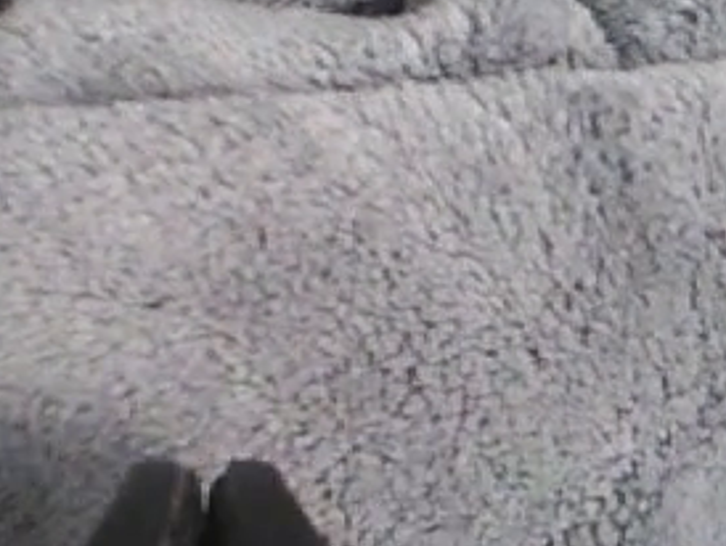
Query: please estimate depth for pixel column 533, row 494
Result: 5.5 inches
Query: please estimate depth for pixel column 253, row 51
Result: 5.7 inches
Query: please estimate depth for pixel column 724, row 486
Result: 5.9 inches
Query: please estimate depth for pixel column 549, row 290
Result: 5.4 inches
